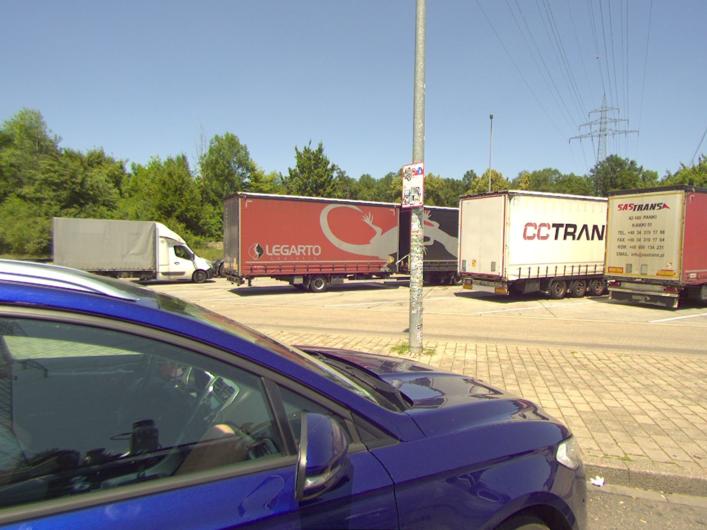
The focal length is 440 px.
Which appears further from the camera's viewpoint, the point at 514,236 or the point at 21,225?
the point at 21,225

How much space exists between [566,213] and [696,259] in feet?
14.8

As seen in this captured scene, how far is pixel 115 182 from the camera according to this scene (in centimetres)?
4480

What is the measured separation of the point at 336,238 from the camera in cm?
1946

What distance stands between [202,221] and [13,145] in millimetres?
21576

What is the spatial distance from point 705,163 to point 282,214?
129 feet

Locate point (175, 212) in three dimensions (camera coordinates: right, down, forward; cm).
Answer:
(-1522, -431, 3739)

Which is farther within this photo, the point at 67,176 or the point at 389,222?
the point at 67,176

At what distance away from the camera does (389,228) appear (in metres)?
20.9

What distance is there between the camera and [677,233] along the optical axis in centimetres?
1405

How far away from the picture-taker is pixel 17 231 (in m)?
28.7

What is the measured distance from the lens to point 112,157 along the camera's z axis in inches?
1835

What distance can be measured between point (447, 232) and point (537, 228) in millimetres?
6547

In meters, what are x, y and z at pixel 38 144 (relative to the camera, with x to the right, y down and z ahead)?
(-32.53, -11.94, 45.48)

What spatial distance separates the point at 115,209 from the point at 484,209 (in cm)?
3201

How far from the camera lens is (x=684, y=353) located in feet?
23.5

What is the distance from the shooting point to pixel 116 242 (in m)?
21.6

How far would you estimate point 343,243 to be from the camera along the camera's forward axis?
1971 centimetres

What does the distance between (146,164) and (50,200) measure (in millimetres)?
10249

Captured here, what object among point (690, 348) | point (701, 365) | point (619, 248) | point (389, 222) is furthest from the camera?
point (389, 222)

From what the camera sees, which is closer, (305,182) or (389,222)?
(389,222)

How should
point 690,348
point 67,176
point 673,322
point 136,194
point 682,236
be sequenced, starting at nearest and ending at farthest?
point 690,348, point 673,322, point 682,236, point 67,176, point 136,194

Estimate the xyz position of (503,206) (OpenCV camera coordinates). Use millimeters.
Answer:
(5434, -2055, 15739)
